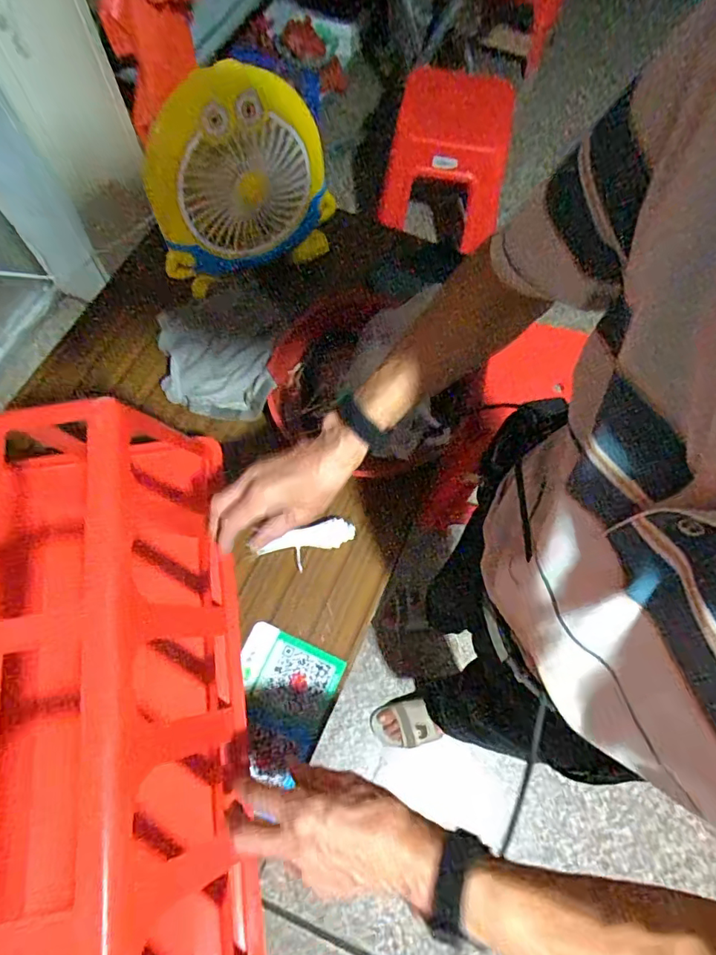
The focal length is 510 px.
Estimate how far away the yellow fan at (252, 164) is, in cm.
69.4
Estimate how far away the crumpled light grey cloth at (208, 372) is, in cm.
70.4
